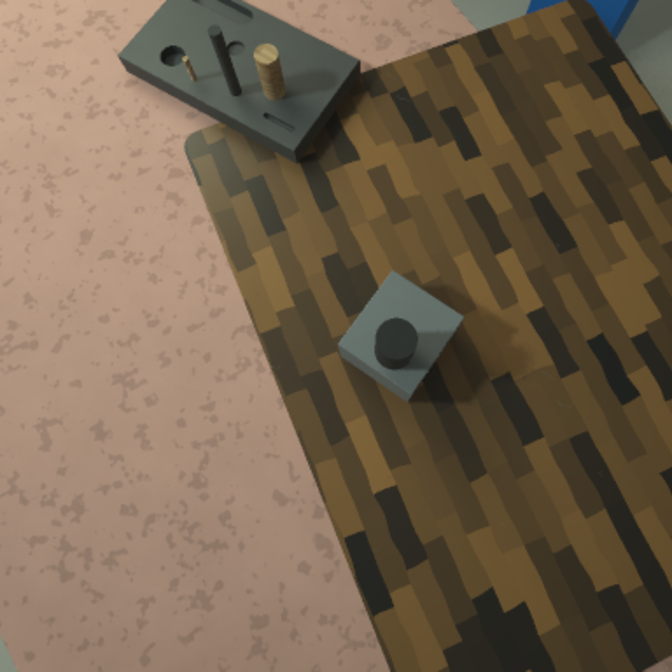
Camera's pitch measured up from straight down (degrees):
15
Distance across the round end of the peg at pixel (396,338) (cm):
2.7
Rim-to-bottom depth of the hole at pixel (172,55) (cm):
0.9
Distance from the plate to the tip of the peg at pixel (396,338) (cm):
3.6
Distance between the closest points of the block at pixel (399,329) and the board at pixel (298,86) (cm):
13.8
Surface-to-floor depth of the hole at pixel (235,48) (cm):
0.4
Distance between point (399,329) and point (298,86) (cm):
25.2
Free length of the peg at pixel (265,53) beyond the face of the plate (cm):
4.0
